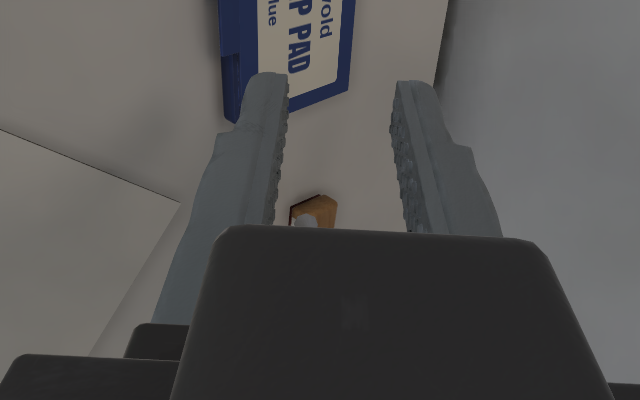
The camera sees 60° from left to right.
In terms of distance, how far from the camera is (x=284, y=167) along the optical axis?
0.32 meters

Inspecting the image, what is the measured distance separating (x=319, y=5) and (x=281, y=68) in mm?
35

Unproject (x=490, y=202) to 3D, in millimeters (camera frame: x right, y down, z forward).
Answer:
(35, 1, 112)

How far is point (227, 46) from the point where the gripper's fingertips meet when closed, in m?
0.09

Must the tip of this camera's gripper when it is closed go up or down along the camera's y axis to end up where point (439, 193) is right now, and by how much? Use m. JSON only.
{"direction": "down", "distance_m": 0.028}

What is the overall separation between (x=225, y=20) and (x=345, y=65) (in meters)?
0.09

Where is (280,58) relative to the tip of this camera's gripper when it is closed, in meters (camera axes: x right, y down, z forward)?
(-0.025, -0.037, 0.092)

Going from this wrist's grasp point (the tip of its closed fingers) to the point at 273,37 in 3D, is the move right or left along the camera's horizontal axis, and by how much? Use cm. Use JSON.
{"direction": "left", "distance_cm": 2.7}

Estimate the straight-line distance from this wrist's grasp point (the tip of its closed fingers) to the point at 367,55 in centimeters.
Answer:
17.5

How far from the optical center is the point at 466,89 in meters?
0.40

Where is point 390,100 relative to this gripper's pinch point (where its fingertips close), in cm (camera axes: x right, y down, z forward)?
(4.1, -3.7, 20.4)

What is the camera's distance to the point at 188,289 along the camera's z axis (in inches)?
3.44

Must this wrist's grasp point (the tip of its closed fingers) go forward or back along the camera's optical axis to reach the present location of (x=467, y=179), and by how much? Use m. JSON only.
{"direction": "back", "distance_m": 0.048}

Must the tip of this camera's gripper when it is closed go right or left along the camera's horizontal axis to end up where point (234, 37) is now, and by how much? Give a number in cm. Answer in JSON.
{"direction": "left", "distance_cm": 4.2}

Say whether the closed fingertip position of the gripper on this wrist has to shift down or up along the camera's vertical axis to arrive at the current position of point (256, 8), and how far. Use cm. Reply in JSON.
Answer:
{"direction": "up", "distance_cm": 5.2}

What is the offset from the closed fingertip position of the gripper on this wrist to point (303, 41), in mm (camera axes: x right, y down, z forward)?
(-14, -46, 97)

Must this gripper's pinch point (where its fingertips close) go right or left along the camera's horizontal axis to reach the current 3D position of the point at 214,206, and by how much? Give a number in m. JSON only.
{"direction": "left", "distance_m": 0.026}

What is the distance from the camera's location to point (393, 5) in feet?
1.07

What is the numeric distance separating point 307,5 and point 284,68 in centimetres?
3.0

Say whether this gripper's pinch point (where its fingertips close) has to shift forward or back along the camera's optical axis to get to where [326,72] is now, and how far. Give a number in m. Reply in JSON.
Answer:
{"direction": "forward", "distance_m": 0.119}
